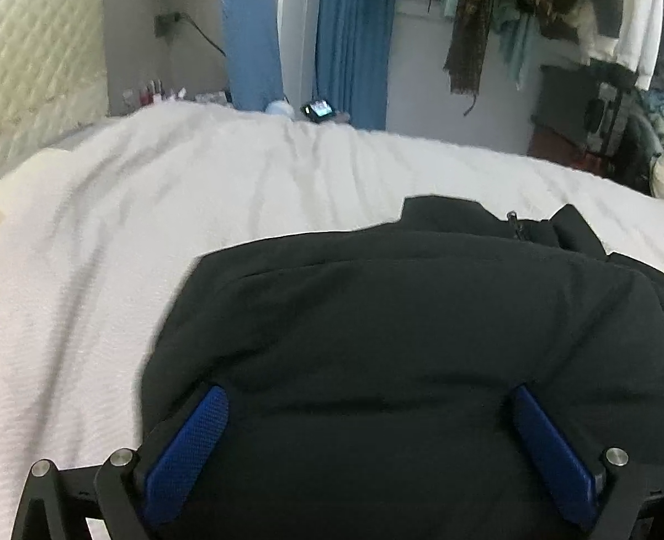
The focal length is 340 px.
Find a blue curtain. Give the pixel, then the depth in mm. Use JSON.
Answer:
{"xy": [354, 42], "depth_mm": 1563}

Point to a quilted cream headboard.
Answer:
(6, 80)

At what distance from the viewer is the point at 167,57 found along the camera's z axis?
101.0 cm

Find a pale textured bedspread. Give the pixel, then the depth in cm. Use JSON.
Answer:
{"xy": [100, 257], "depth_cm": 30.3}

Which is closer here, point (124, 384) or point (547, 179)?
point (124, 384)

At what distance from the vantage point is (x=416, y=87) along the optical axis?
1.800 meters

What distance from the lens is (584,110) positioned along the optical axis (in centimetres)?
125.7

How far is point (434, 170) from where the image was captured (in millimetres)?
509

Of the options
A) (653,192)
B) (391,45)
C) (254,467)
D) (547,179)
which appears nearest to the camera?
(254,467)

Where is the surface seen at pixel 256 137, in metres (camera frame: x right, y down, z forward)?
(-0.140, -0.239, 0.578)

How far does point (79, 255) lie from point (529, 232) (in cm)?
46.8

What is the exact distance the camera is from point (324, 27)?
5.022ft

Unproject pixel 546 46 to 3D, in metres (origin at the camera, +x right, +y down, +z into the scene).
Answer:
(1.259, -1.413, 1.451)

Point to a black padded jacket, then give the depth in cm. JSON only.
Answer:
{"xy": [430, 334], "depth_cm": 14.3}

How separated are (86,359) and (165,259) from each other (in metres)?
0.131

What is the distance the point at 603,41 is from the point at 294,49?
1.154 m

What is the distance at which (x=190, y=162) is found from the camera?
47.8cm

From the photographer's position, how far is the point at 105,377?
0.207m

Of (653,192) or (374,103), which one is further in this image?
(374,103)

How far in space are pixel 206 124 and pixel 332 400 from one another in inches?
24.82

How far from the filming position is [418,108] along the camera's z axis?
6.192 ft
